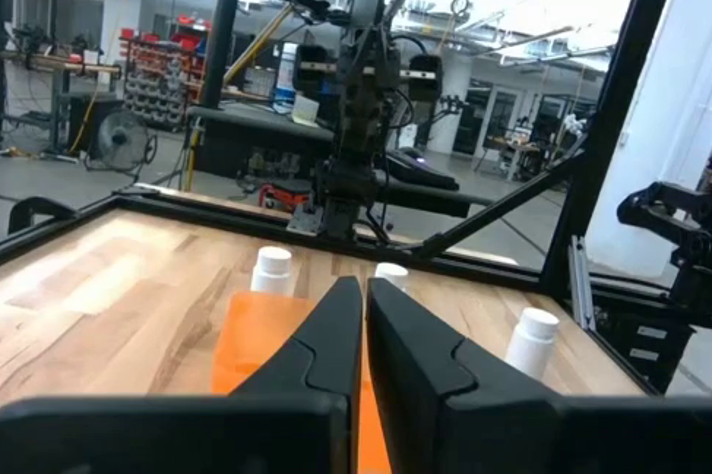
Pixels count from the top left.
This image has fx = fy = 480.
Q1. fingers to the white cap near (540, 329) how far
a: 252 millimeters b: 434 millimeters c: 146 millimeters
A1. b: 434 millimeters

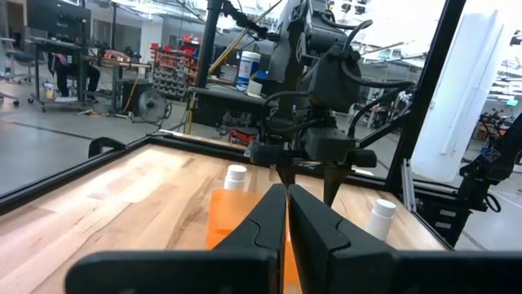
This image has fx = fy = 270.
Q2. fingers to the white cap near (383, 208) how far
a: 644 millimeters b: 394 millimeters
A2. b: 394 millimeters

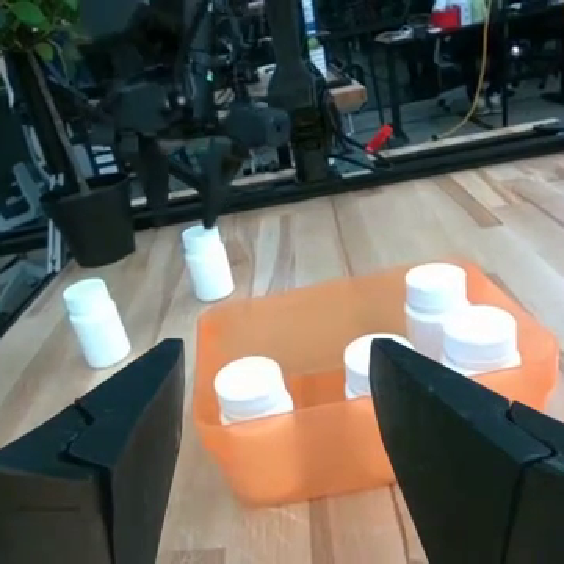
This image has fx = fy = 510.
Q3. fingers to the orange basket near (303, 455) how far
a: 93 millimeters b: 162 millimeters c: 282 millimeters d: 490 millimeters
A3. b: 162 millimeters

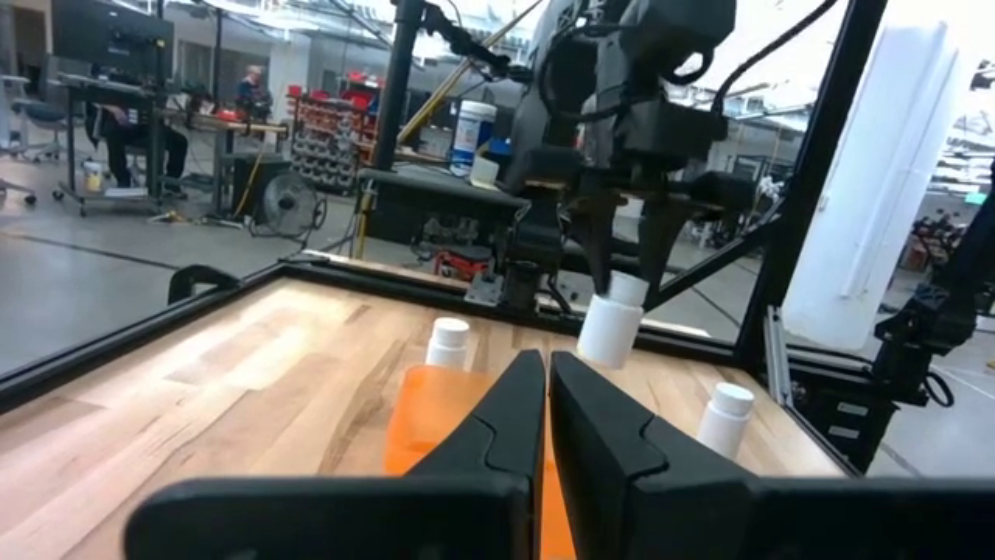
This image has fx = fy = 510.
Q4. fingers to the white cap near (726, 403) how far
a: 441 millimeters b: 252 millimeters c: 144 millimeters
A4. a: 441 millimeters

